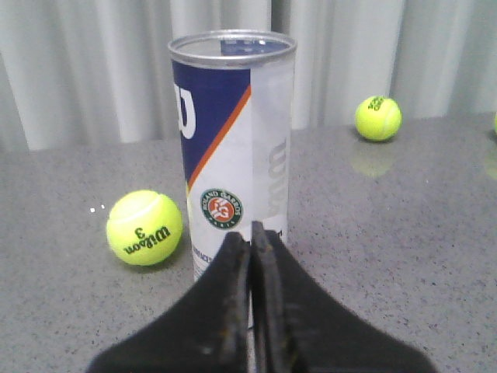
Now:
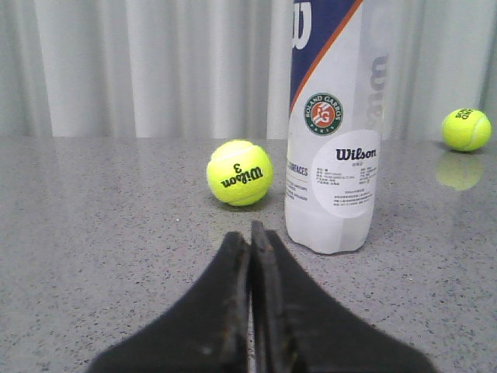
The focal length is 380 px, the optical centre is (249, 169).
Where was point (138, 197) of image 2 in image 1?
[30, 264]
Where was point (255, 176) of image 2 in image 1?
[162, 238]
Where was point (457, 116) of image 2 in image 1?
[369, 106]
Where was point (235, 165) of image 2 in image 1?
[137, 230]
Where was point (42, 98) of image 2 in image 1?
out of view
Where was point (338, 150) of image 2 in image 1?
hidden
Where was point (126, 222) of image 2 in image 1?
[16, 312]
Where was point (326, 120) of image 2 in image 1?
[225, 215]
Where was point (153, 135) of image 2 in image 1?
[48, 147]
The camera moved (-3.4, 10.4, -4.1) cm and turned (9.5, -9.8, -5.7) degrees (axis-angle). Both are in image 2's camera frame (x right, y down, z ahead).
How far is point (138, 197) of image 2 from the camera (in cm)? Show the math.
Same point in image 1: (30, 264)
Lens distortion: small
With the camera's turn undone = (30, 264) rotated by (-9.5, 9.8, 5.7) degrees = (90, 305)
Disparity in y = 305 − 197 = 108 px
Pixels from centre = 305 − 169 = 136 px
Depth = (focal length × move down − pixels from centre × move ahead) / disparity = (380 × 10.4 − 136 × (-4.1)) / 108 = (3952 − (-557.6)) / 108 = 4509.6 / 108 = 41.8 cm
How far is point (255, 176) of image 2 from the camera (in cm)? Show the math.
Same point in image 1: (162, 238)
Lens distortion: small
With the camera's turn undone = (162, 238) rotated by (-9.5, 9.8, 5.7) degrees = (217, 297)
Disparity in y = 297 − 176 = 121 px
Pixels from centre = 297 − 169 = 128 px
Depth = (focal length × move down − pixels from centre × move ahead) / disparity = (380 × 10.4 − 128 × (-4.1)) / 121 = (3952 − (-524.8)) / 121 = 4476.8 / 121 = 37.0 cm
